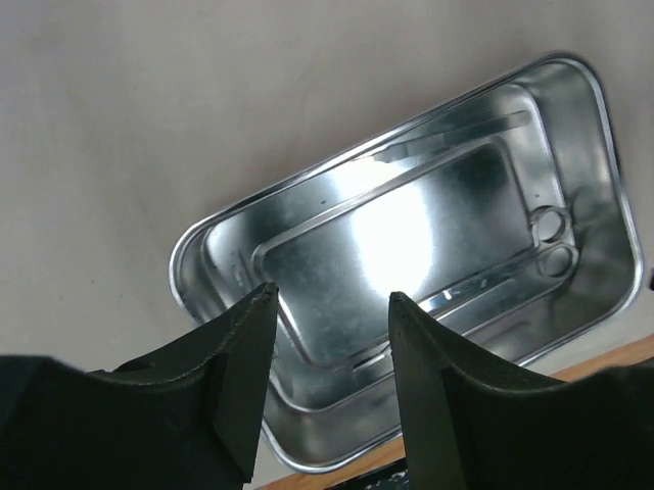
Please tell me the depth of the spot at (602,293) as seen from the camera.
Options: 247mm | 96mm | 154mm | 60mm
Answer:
247mm
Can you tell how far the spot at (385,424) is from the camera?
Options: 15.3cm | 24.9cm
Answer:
24.9cm
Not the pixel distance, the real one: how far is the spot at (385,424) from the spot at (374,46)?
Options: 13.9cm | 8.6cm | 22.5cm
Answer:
22.5cm
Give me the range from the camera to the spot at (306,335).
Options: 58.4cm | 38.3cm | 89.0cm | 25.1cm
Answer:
25.1cm
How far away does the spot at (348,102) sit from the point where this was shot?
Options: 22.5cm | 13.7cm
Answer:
22.5cm
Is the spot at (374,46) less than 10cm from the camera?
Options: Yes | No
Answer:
No
